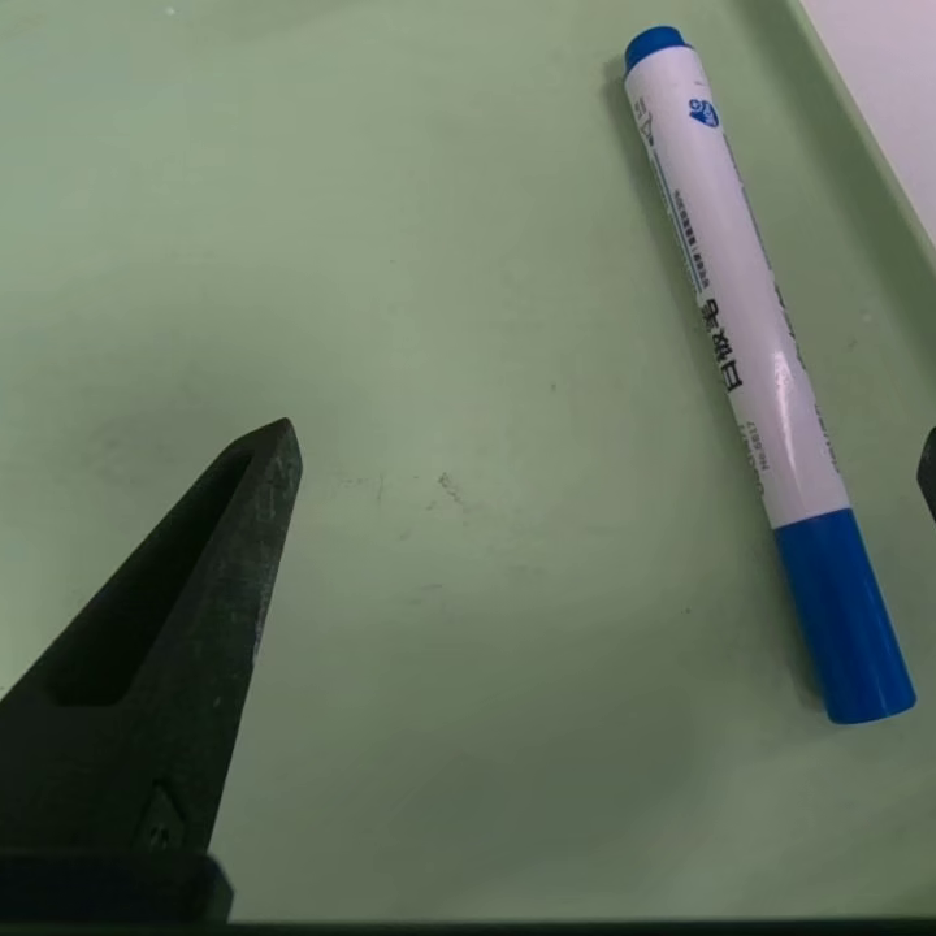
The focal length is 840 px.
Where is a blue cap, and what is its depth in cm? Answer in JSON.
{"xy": [845, 616], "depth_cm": 15.4}
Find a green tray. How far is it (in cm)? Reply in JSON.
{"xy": [104, 260], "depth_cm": 18.0}
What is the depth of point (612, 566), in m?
0.169
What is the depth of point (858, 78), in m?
0.191
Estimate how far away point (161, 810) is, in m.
0.076
